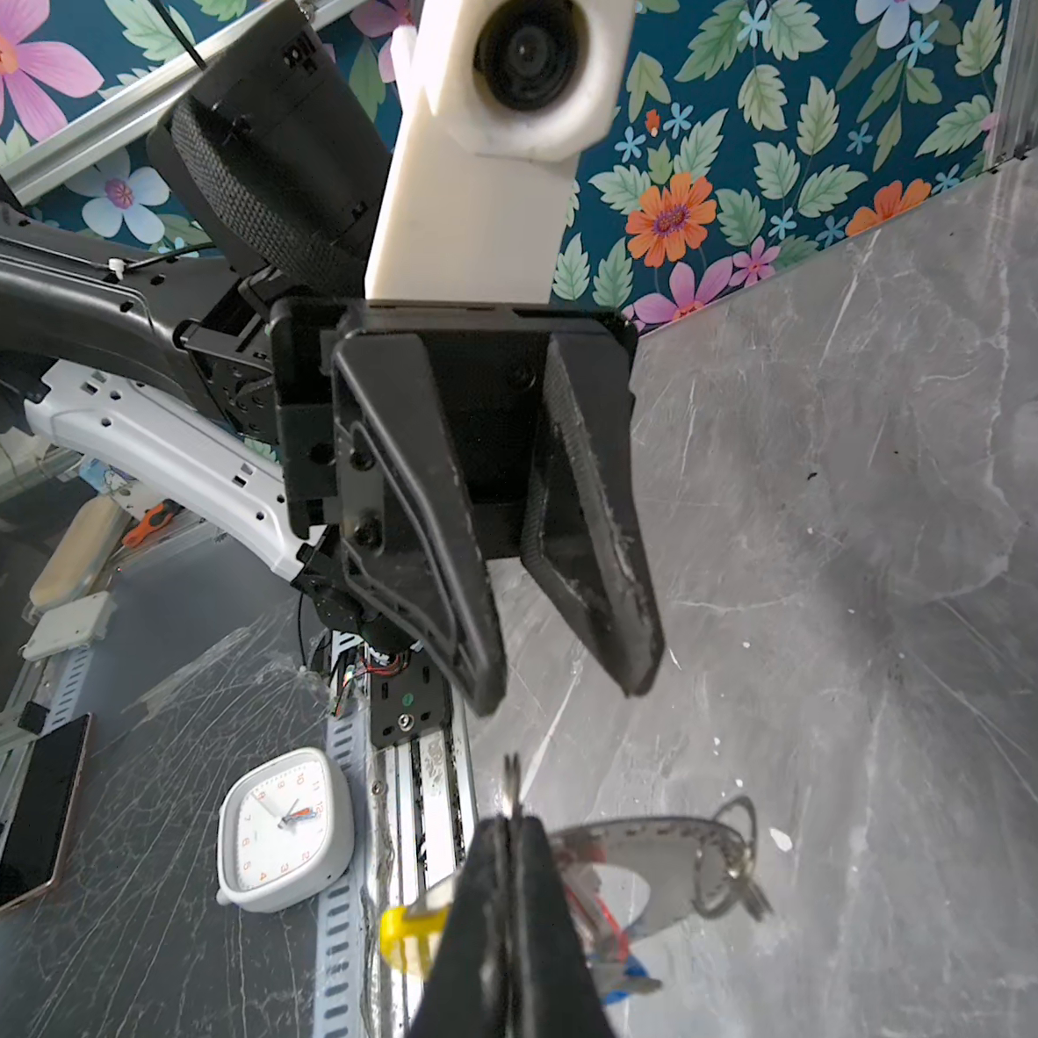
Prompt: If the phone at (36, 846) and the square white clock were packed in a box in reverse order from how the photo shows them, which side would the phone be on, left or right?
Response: right

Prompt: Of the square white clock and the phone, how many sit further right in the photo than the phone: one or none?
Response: one

